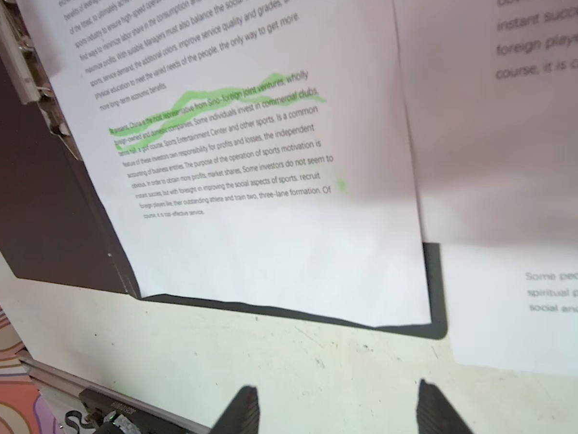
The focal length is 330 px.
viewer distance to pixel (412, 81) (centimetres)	11
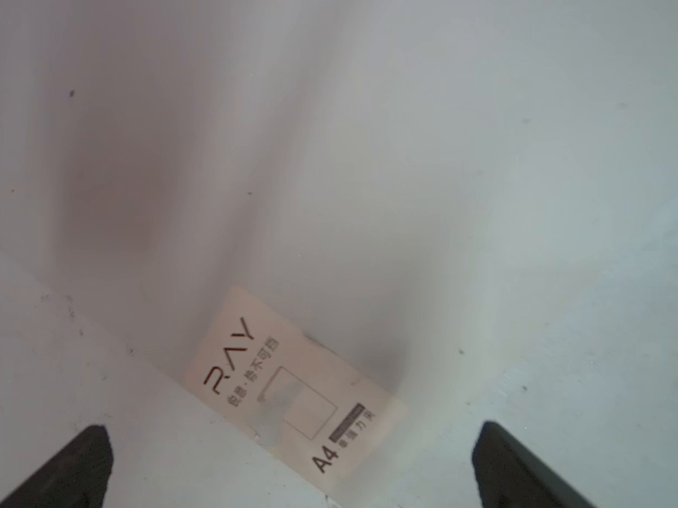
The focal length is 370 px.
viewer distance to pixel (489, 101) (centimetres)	11
